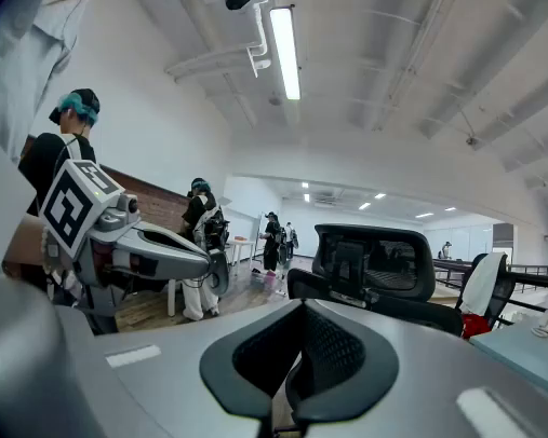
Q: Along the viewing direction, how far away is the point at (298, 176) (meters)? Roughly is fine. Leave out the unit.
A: 3.1
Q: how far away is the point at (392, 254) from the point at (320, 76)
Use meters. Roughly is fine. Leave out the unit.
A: 2.8
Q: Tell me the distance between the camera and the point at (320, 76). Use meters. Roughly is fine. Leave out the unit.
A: 1.9
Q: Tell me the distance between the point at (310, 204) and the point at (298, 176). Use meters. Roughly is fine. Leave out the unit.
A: 2.0
